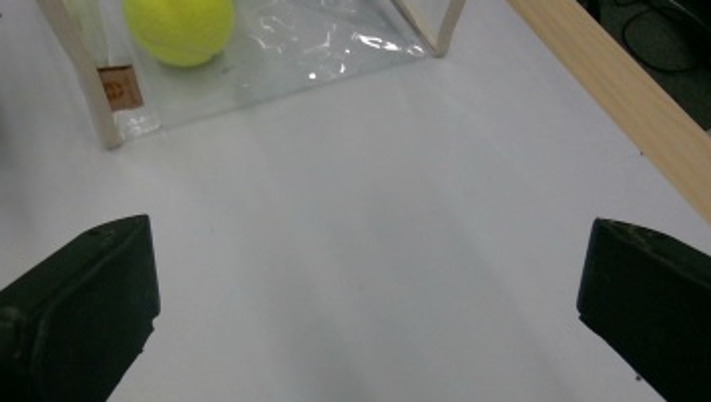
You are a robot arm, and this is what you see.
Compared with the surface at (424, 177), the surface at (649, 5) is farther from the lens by 124.0 centimetres.
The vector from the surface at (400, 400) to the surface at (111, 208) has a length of 19.0 centimetres.
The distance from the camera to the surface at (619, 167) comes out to 31.7 centimetres.
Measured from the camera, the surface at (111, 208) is 24.1 centimetres away.
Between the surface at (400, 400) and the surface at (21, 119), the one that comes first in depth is the surface at (400, 400).
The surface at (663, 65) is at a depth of 139.4 centimetres.
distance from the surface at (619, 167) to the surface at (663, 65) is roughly 137.7 centimetres
